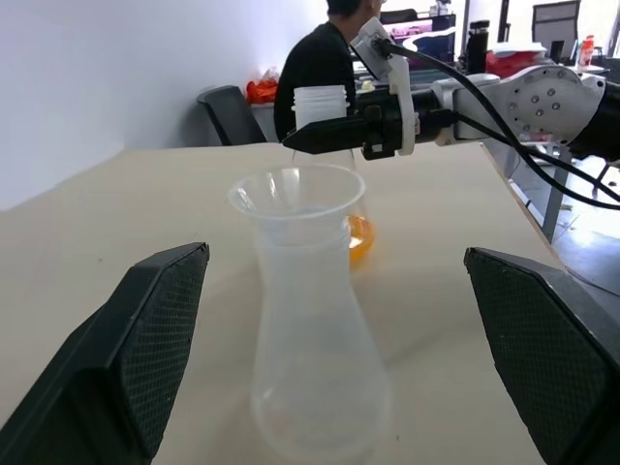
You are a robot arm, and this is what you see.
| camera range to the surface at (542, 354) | 0.069 metres |
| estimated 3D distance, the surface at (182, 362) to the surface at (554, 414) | 0.071 metres |
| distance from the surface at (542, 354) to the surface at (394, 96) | 0.258 metres |
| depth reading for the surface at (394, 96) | 0.292 metres |
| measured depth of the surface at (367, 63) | 0.294 metres |
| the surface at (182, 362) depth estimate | 0.079 metres |
